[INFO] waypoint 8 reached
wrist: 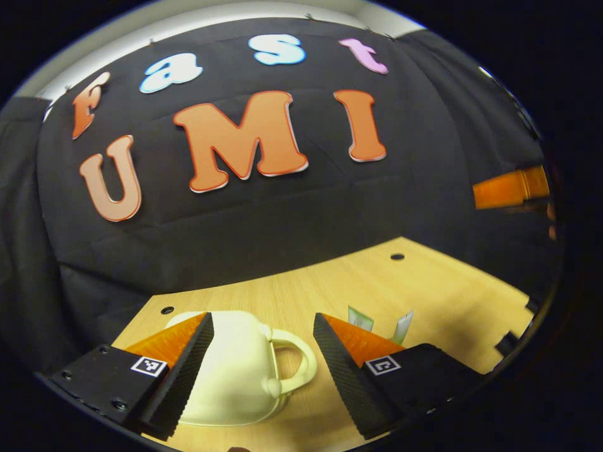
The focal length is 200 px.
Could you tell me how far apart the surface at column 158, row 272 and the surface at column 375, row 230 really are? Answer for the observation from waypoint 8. approximately 0.806 metres
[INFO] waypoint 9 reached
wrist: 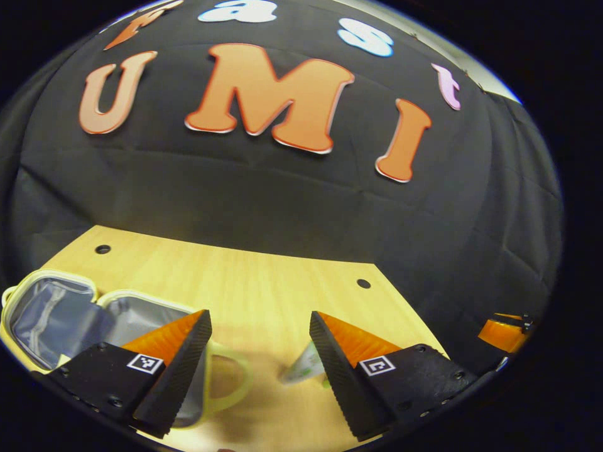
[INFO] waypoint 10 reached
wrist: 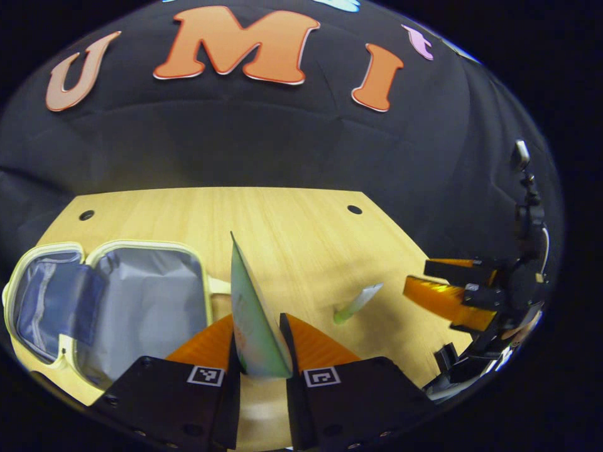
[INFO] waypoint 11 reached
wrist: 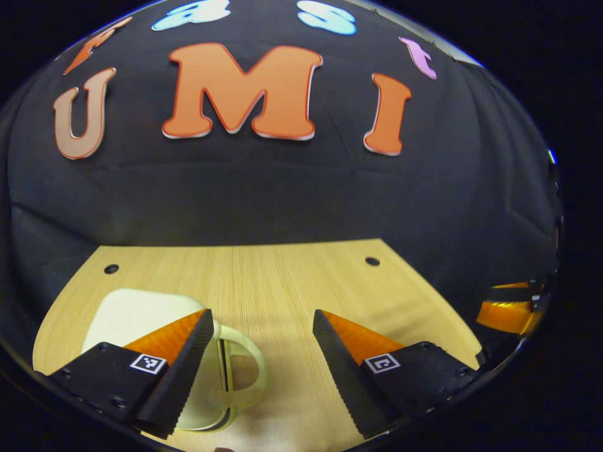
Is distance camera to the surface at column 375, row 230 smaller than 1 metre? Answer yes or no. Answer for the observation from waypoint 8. yes
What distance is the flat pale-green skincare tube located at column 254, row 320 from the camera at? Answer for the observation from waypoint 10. approximately 0.088 metres
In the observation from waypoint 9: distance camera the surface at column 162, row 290 approximately 0.352 metres
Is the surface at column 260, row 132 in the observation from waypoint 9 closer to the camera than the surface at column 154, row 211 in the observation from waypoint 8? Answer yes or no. yes
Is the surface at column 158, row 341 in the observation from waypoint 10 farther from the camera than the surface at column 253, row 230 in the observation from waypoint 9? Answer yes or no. no
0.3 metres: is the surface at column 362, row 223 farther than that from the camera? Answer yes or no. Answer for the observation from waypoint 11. yes
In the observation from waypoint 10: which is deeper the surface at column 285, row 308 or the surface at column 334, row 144 the surface at column 334, row 144
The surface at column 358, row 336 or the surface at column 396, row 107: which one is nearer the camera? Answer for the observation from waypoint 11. the surface at column 358, row 336
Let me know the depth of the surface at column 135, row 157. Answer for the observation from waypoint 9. approximately 0.365 metres
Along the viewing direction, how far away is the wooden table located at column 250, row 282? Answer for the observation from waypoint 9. approximately 0.484 metres
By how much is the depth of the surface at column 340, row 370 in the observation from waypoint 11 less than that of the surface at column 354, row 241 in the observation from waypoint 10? 0.435 metres
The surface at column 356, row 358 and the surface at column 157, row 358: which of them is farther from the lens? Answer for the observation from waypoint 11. the surface at column 356, row 358
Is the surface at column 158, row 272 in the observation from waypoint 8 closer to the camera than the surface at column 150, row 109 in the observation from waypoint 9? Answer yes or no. no
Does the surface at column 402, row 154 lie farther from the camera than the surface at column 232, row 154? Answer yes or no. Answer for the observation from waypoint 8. yes
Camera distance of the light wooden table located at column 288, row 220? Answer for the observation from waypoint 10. approximately 0.510 metres
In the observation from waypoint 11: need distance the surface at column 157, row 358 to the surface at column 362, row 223 approximately 0.610 metres
